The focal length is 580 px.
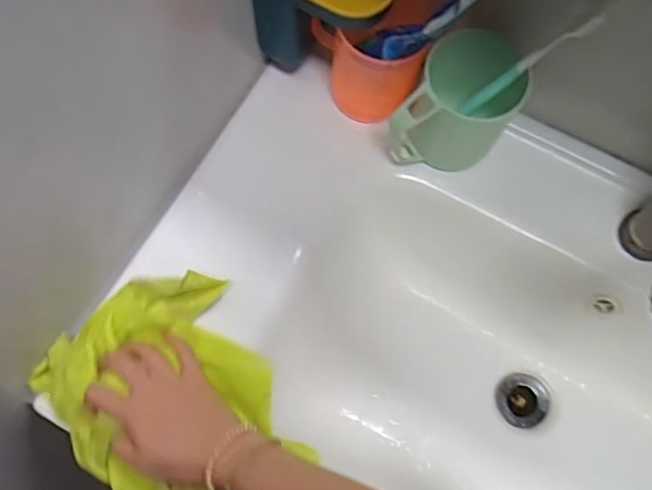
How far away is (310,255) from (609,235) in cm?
28.5

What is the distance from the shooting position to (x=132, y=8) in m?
0.41

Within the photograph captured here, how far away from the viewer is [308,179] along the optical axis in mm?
578

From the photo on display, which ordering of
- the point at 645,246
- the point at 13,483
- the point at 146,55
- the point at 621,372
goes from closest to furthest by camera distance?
the point at 146,55
the point at 13,483
the point at 645,246
the point at 621,372

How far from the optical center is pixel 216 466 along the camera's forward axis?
401mm

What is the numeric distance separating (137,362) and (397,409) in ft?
0.95

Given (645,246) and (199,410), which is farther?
(645,246)

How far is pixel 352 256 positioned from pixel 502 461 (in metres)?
0.27

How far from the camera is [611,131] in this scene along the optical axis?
59.8cm

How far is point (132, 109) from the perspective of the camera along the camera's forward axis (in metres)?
0.46

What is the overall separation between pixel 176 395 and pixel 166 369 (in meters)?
0.02

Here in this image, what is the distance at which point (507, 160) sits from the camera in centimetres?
59.4

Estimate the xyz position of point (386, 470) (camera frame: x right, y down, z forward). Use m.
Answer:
(0.061, 0.229, 0.574)

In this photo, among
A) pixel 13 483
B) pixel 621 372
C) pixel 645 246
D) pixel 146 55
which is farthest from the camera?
pixel 621 372

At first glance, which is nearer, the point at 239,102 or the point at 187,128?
the point at 187,128

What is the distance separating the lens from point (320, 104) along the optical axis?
1.945 ft

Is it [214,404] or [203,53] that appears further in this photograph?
[203,53]

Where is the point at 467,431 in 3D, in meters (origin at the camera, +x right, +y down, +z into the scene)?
(0.153, 0.202, 0.620)

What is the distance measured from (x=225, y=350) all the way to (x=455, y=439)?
28.9 centimetres

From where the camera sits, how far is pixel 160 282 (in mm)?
507

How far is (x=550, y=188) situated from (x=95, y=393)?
1.496ft

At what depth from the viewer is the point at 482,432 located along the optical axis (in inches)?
24.43

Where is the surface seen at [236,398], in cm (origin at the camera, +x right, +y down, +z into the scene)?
(-7.2, 12.4, 45.7)
